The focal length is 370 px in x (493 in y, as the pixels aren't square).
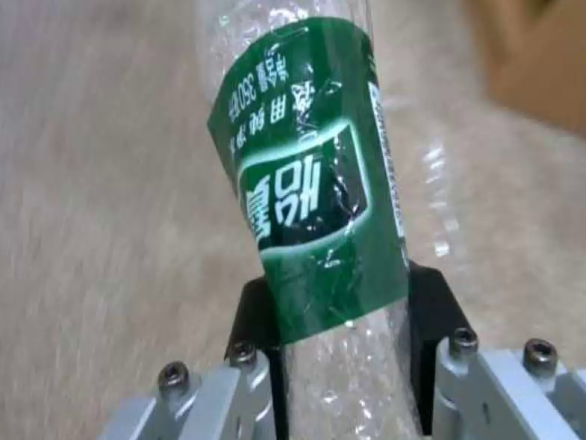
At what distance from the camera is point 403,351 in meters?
0.101

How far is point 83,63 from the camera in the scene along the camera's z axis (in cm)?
37.7

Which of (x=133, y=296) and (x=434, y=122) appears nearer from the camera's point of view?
(x=133, y=296)

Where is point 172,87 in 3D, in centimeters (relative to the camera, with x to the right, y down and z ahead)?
(-12.8, -10.6, 40.1)

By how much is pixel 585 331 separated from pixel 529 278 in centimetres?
9.7

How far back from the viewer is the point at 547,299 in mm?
475

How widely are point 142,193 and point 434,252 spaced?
0.325 metres

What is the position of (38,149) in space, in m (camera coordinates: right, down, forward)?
(-0.219, -0.045, 0.327)

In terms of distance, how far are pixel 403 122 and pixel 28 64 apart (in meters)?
0.431

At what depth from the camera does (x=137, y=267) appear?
31.4cm

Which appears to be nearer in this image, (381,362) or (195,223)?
(381,362)

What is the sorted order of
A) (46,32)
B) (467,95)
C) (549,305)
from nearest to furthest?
(46,32)
(549,305)
(467,95)

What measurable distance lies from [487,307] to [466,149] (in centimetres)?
19.5

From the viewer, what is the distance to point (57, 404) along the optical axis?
26.0cm

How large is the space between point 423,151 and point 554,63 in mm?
275

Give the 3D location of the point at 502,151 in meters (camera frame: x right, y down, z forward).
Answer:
(0.334, -0.082, 0.571)

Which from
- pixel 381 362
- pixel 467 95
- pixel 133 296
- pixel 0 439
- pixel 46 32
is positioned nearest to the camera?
pixel 381 362

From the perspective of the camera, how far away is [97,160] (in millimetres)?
340

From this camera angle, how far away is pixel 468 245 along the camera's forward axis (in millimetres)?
461

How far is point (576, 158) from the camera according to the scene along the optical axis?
64.5 centimetres

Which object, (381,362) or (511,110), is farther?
(511,110)

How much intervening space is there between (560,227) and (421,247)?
0.287 meters

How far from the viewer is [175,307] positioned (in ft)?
1.023
